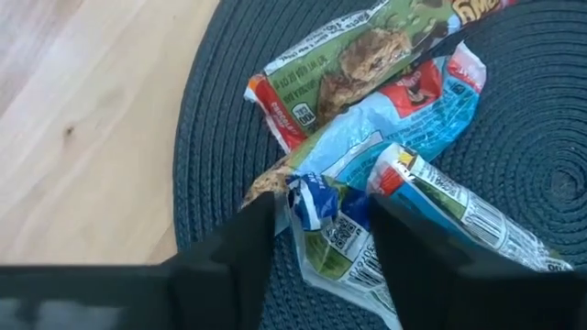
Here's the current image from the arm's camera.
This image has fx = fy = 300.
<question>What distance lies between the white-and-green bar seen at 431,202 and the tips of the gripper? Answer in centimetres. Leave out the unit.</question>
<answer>4.3</answer>
